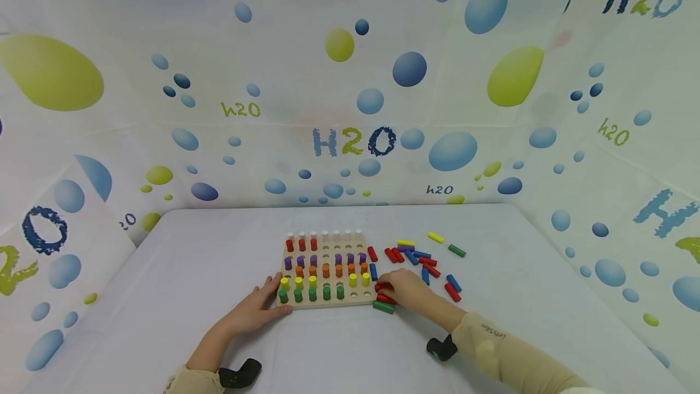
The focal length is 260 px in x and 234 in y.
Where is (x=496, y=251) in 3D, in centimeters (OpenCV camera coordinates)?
(34.2, 15.2, 64.6)

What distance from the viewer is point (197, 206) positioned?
71.3 cm

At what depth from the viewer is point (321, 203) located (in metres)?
0.770

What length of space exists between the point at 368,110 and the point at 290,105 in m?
0.169

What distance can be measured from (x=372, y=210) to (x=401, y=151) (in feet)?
0.685

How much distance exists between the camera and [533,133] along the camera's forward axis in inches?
26.33

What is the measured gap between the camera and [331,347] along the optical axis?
0.440 metres

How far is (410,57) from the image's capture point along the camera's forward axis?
1.649 feet

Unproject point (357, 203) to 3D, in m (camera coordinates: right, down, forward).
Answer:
(0.000, 0.025, 0.780)

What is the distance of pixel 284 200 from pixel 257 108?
29.4 cm

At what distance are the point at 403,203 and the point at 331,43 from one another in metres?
0.496

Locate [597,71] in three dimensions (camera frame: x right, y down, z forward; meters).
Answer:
(0.497, -0.286, 0.543)

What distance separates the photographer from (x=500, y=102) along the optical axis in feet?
1.911

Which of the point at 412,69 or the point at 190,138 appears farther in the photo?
the point at 190,138

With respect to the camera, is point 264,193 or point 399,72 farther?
point 264,193

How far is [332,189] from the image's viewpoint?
29.01 inches

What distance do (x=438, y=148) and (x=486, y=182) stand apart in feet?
0.724

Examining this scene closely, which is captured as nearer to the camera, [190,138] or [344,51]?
[344,51]

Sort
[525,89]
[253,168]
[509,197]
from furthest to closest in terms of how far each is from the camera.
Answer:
[509,197]
[253,168]
[525,89]

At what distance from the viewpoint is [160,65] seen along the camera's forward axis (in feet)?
1.563

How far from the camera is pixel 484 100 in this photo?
581mm

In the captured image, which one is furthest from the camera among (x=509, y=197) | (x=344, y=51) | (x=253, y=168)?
(x=509, y=197)

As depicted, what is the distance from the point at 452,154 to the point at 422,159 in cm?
7.7
